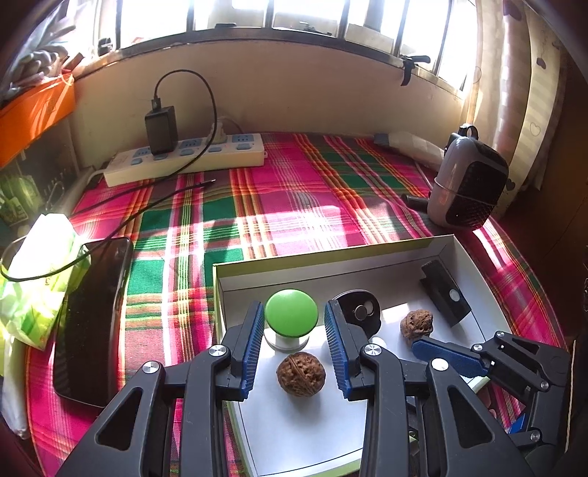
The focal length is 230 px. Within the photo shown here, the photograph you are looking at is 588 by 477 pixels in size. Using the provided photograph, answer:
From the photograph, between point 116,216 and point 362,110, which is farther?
point 362,110

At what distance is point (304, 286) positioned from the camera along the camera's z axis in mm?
183

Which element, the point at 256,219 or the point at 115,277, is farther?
the point at 256,219

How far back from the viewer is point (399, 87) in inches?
14.58

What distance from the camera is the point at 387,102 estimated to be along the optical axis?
39.6 cm

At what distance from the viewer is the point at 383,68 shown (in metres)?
0.332

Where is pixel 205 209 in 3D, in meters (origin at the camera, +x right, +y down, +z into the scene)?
(-0.098, -0.044, 0.236)

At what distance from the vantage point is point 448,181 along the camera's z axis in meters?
0.222

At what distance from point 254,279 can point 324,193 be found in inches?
6.43

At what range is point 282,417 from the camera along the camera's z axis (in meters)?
0.115

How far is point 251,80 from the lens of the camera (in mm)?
316

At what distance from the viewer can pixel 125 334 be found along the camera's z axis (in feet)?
0.439

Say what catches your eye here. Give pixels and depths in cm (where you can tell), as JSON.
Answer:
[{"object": "green-capped knob", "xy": [291, 317], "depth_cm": 13.3}, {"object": "walnut", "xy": [300, 373], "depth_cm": 11.6}, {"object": "grey heater", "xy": [467, 190], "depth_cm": 21.3}, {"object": "black phone", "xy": [92, 323]}, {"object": "green packet", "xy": [36, 309]}, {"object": "power strip", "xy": [184, 157], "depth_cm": 26.9}]

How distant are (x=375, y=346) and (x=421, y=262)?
17.5 cm

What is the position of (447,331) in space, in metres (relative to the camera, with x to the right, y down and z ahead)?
(0.142, 0.076, 0.166)

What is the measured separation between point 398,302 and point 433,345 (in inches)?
2.57

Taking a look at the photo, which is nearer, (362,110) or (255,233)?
(255,233)

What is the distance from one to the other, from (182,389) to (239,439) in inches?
1.94
